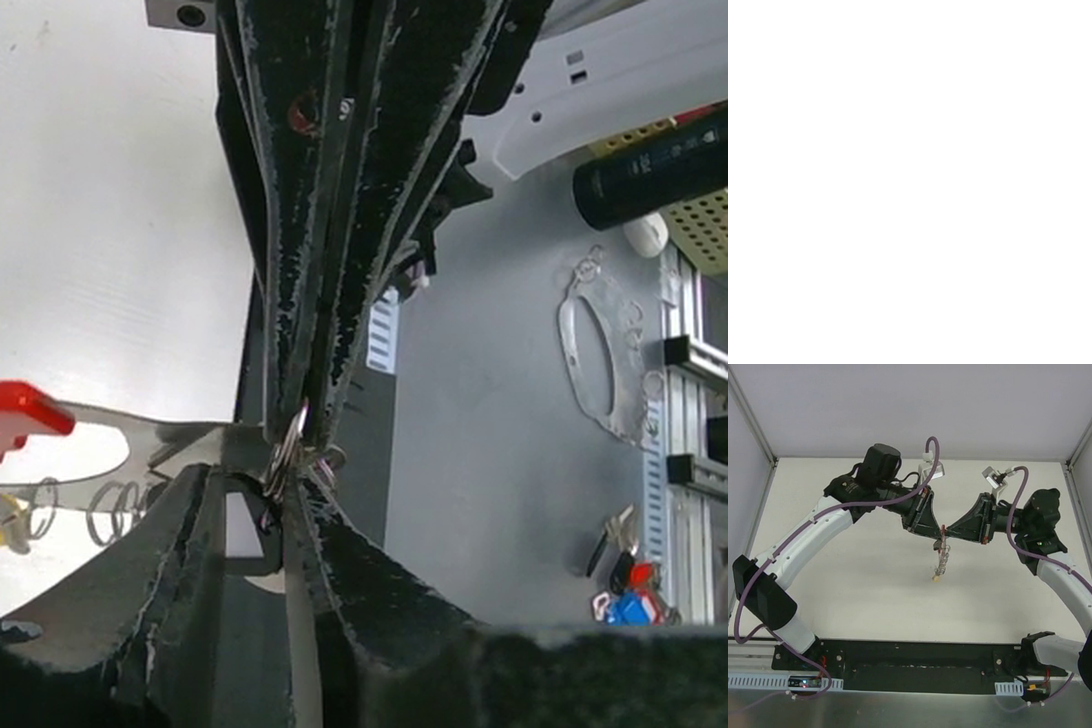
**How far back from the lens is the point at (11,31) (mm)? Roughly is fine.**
440 millimetres.

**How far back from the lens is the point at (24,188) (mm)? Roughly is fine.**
427 millimetres.

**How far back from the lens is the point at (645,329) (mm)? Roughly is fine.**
847 millimetres.

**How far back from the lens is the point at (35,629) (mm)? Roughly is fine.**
69 millimetres.

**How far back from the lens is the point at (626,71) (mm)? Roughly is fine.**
423 millimetres.

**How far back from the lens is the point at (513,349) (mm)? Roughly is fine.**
697 millimetres.

